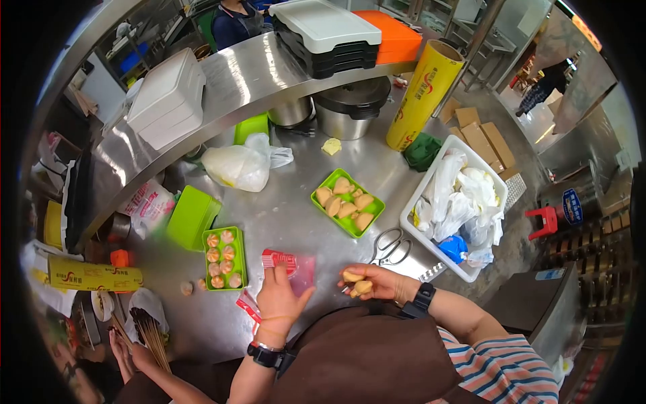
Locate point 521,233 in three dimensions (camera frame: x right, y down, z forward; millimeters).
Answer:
(1916, 200, 1435)

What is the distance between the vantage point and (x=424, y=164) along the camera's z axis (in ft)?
1.88

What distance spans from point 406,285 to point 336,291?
193 millimetres

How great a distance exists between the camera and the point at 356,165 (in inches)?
27.04

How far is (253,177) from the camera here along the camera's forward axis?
484mm

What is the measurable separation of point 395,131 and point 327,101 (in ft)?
0.74

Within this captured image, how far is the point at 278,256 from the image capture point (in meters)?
0.48

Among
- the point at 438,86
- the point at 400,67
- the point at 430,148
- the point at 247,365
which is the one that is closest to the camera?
the point at 247,365

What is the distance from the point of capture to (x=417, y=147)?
1.904ft

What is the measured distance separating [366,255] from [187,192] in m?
0.54

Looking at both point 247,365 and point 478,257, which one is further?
point 478,257

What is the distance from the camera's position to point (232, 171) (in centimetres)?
47.2

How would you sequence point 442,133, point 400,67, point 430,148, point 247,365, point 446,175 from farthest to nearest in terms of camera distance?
point 442,133
point 430,148
point 446,175
point 400,67
point 247,365

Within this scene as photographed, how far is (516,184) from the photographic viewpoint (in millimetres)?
1610

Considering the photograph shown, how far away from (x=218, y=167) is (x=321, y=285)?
0.41m

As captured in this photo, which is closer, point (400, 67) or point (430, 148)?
point (400, 67)

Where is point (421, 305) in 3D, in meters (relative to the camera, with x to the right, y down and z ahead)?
(0.178, 0.185, 0.359)

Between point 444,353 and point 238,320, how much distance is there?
50.3 centimetres

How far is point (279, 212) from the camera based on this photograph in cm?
54.8

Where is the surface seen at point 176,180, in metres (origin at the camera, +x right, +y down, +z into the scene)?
(-0.554, -0.116, 0.572)

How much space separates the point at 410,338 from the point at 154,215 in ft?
2.34

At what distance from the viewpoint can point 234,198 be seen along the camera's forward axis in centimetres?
55.3
